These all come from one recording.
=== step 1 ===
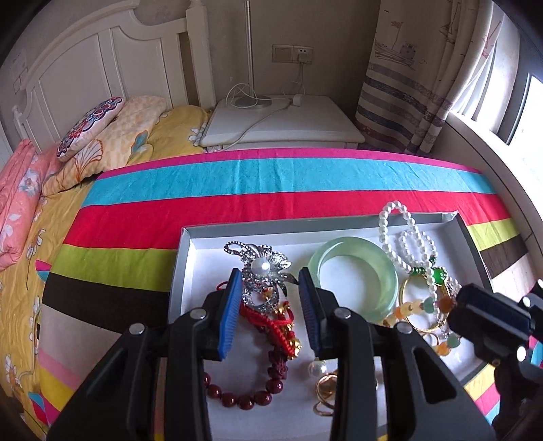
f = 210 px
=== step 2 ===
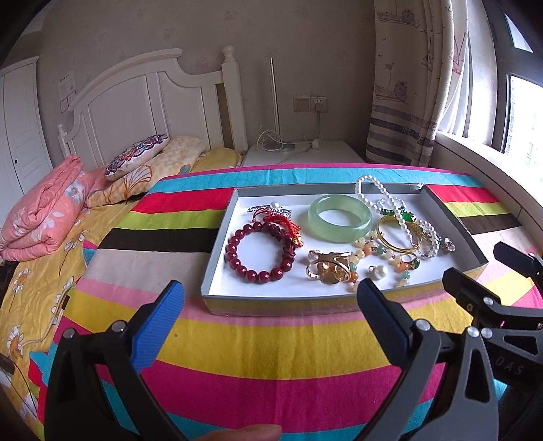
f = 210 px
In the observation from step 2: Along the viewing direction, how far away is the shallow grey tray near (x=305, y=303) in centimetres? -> 14.3 centimetres.
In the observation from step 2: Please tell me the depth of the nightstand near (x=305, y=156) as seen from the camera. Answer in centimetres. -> 84.4 centimetres.
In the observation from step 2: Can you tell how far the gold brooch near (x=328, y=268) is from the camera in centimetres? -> 18.2 centimetres.
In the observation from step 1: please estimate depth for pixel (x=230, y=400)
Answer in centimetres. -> 9.9 centimetres.
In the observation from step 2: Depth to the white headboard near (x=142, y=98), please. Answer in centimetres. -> 86.4 centimetres.
